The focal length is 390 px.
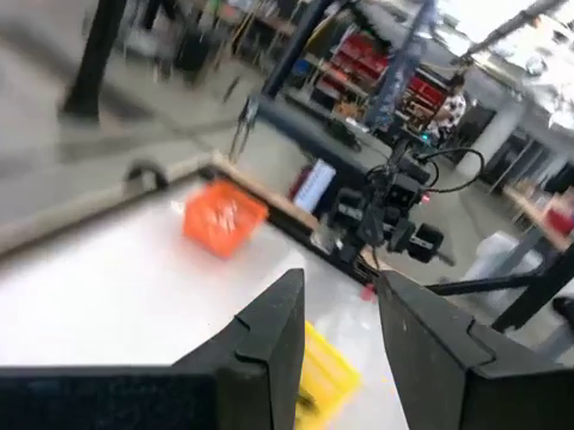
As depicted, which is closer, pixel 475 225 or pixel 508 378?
pixel 508 378

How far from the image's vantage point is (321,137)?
118.9 centimetres

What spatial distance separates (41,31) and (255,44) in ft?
8.195

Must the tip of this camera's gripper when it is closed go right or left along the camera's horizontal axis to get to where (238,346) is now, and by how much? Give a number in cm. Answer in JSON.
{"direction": "left", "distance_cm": 2.4}

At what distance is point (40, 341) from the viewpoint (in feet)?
1.295

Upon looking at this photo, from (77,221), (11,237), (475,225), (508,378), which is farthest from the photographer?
(475,225)

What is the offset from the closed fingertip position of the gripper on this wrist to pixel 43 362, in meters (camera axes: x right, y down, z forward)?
(-0.249, 0.121, 0.271)

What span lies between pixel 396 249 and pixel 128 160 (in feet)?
7.984

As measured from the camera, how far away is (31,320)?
40.8 centimetres

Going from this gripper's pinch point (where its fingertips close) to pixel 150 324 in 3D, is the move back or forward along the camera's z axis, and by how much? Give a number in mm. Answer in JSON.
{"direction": "forward", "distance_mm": 365}

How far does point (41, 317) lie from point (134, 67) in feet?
14.607

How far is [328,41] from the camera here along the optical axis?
8.584ft

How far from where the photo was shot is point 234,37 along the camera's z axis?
5156 millimetres

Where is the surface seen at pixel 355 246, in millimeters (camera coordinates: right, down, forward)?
(150, 69, 834)

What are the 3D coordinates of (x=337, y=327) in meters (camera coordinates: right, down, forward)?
(0.087, 0.192, 0.653)

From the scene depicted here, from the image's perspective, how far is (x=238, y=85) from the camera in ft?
17.648

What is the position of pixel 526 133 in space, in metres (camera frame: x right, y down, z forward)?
(2.508, -0.858, 3.899)

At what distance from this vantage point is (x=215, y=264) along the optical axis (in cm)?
63.4

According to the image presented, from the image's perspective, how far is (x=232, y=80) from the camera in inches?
210.41

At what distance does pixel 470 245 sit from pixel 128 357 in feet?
12.459

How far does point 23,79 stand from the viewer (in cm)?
283.1

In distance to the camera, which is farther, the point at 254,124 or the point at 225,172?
the point at 254,124

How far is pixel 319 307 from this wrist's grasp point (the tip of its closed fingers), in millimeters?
589

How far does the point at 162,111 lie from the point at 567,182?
406.6cm

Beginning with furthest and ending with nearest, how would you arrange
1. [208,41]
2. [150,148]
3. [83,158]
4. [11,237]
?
1. [208,41]
2. [150,148]
3. [83,158]
4. [11,237]

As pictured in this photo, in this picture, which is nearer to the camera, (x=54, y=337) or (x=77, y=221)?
(x=54, y=337)

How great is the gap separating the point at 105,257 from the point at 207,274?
14.5 centimetres
